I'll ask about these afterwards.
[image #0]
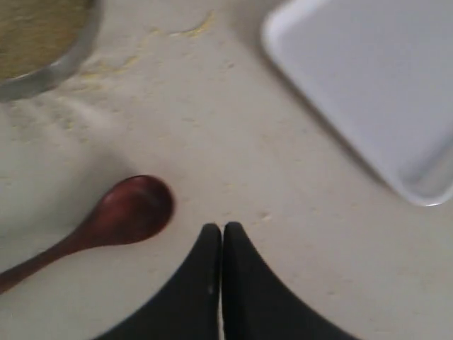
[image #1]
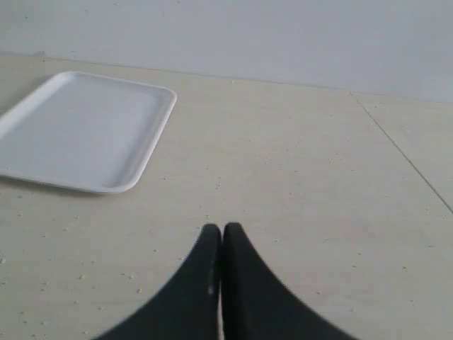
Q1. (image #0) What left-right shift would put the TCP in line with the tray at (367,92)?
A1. right 12 cm

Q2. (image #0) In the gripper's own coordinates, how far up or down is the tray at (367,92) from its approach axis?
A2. up 2 cm

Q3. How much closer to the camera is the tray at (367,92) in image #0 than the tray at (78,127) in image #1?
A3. 17 cm

